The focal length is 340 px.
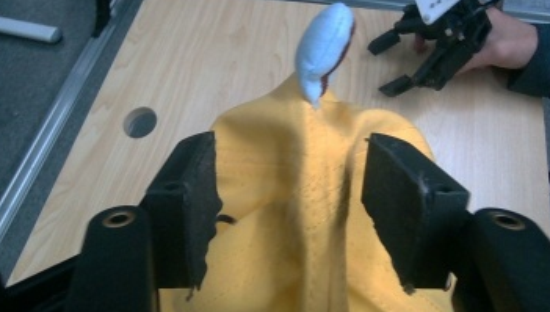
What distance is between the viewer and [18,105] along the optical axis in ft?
4.11

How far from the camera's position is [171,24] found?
1.775ft

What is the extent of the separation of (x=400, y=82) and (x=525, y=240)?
15.37 inches

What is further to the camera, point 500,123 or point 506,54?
point 500,123

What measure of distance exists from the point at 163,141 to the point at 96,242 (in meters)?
0.42

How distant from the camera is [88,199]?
43.6 cm

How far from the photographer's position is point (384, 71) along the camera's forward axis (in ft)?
1.56

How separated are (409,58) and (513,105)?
0.463 ft

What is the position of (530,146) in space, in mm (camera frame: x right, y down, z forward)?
(308, -12, 422)

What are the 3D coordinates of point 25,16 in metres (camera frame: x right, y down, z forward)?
(-1.103, -0.617, 1.434)

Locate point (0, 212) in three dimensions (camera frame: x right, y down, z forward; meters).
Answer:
(-0.917, 0.189, 1.093)

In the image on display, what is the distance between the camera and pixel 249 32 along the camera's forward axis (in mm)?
521

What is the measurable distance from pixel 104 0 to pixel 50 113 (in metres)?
0.48

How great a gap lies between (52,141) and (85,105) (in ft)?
0.56

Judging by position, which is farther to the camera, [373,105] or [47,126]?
[47,126]

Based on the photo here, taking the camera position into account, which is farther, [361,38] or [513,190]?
[361,38]

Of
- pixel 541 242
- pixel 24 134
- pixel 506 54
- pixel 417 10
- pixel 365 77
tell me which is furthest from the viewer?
pixel 24 134

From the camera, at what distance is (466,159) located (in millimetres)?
419

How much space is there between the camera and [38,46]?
53.66 inches

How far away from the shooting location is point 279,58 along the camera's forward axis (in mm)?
497

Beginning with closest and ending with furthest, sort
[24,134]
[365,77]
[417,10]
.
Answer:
[417,10], [365,77], [24,134]

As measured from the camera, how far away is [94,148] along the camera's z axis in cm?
46.5

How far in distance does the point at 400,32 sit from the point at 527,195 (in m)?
0.25
